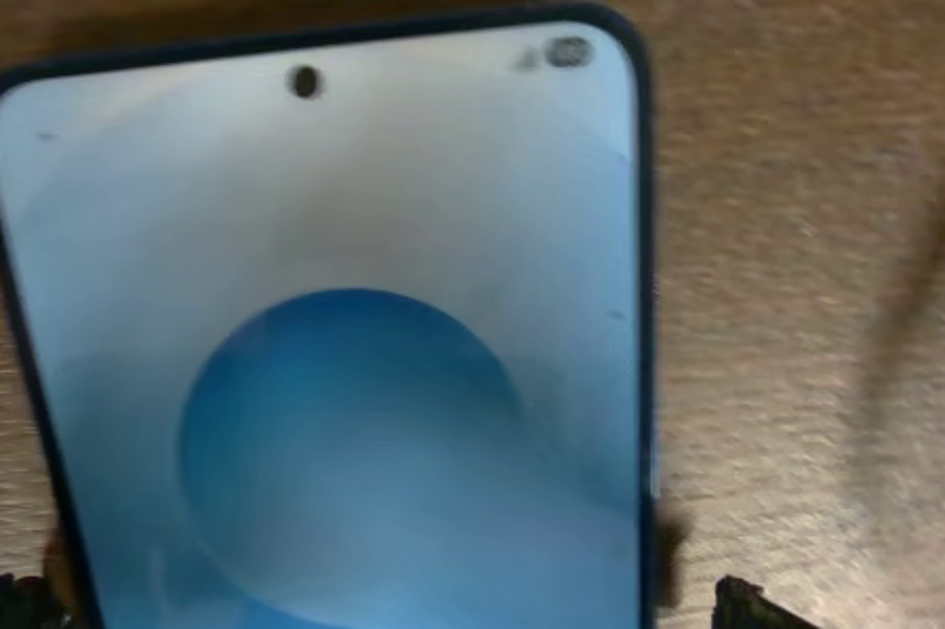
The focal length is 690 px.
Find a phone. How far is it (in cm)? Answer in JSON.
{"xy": [320, 219], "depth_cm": 7.8}
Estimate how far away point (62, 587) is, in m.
0.098
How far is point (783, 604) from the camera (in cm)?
10.5
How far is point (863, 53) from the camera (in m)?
0.085
